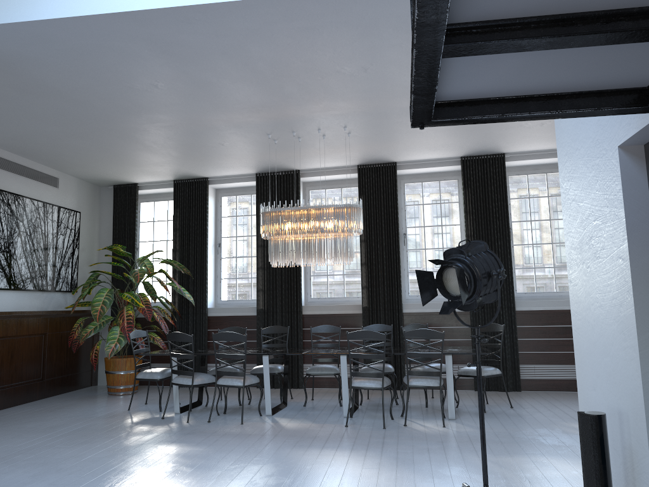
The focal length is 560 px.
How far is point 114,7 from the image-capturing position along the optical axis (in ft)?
13.2

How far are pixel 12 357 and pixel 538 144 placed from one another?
24.8ft

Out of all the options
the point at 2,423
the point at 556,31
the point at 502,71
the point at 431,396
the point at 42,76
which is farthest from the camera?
the point at 431,396

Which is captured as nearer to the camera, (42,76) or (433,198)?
(42,76)

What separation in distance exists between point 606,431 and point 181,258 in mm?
7436

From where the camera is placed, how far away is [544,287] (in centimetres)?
808

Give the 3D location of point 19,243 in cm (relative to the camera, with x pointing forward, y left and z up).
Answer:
(751, 408, -31)

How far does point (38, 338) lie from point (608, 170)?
771 cm

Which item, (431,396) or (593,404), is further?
(431,396)

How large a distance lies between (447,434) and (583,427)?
9.34 feet

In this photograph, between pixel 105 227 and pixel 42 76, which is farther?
pixel 105 227

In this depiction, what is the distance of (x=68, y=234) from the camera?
863 centimetres

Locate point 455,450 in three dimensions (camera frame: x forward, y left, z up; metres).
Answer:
(4.64, -1.08, -1.90)

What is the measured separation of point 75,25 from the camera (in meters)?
4.18

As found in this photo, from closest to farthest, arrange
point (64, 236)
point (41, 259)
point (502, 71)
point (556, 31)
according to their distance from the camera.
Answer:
point (556, 31) < point (502, 71) < point (41, 259) < point (64, 236)

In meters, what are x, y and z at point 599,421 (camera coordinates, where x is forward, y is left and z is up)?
(2.52, -1.23, -0.90)

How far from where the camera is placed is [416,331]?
5.68 metres

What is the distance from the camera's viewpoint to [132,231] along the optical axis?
367 inches

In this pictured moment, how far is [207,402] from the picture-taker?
6997mm

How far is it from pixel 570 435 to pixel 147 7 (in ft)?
16.4

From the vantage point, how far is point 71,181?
881cm

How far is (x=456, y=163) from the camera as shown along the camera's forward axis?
8271 millimetres

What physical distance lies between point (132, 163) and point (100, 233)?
201 cm
